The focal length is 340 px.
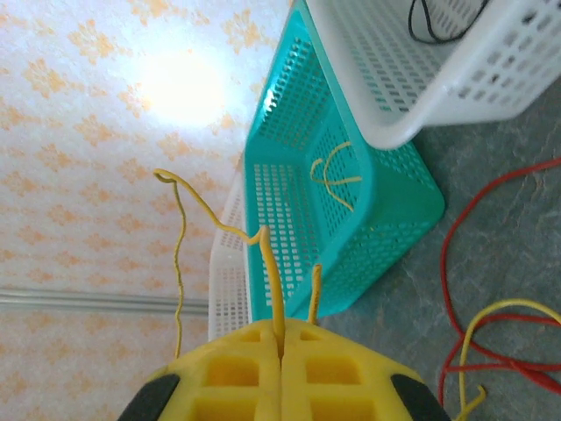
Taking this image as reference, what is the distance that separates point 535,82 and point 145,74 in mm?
467

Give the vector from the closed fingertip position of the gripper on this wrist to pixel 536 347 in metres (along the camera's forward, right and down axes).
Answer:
(0.113, 0.153, 0.050)

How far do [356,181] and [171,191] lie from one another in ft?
1.26

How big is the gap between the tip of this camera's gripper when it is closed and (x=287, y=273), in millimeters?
350

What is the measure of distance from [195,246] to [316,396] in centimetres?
75.2

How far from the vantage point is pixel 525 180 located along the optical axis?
22.7cm

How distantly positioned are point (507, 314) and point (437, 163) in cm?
13.7

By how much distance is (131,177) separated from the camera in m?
0.62

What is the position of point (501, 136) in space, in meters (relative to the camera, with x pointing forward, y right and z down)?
(0.249, 0.159, -0.052)

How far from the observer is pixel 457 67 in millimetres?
158

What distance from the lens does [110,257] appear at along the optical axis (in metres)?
0.77

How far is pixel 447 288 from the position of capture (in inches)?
10.81

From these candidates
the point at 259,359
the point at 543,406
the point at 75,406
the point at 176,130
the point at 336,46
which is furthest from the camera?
the point at 75,406

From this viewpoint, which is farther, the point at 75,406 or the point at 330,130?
the point at 75,406

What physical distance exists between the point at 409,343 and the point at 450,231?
109 millimetres

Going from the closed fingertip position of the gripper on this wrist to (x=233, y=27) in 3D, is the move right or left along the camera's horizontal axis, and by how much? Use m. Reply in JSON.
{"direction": "left", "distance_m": 0.069}

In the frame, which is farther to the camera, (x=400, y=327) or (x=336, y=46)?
(x=400, y=327)

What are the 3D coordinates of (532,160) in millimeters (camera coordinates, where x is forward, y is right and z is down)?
(225, 165, -31)

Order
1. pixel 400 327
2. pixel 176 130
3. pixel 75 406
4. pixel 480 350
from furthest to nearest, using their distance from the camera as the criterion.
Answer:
pixel 75 406 > pixel 176 130 > pixel 400 327 > pixel 480 350

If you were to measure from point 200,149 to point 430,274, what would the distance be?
43.6 centimetres

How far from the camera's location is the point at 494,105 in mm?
211

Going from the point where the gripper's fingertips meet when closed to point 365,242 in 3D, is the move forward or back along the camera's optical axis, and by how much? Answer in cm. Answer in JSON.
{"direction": "forward", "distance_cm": 17.5}

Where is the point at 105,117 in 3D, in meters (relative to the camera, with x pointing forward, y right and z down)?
(0.529, -0.277, -0.141)

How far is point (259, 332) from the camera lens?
0.08 meters

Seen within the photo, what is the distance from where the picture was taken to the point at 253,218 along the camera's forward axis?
1.604 ft

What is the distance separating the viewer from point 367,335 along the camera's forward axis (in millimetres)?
363

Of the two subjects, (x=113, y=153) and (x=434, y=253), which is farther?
(x=113, y=153)
